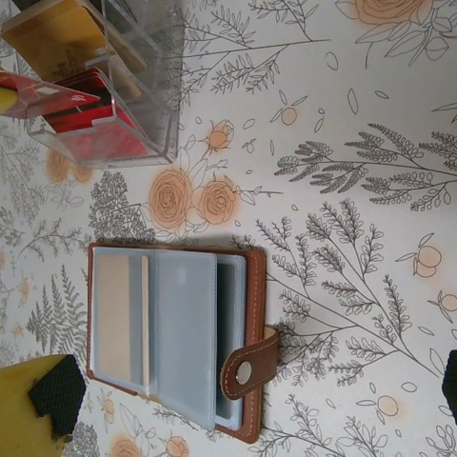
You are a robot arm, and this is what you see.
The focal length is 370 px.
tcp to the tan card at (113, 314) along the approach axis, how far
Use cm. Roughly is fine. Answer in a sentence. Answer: The approach-axis offset between the TCP and the tan card at (113, 314) is 14cm.
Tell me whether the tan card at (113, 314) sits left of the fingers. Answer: Yep
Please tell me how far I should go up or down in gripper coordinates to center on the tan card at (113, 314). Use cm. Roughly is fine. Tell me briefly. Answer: The gripper should go 9cm down.
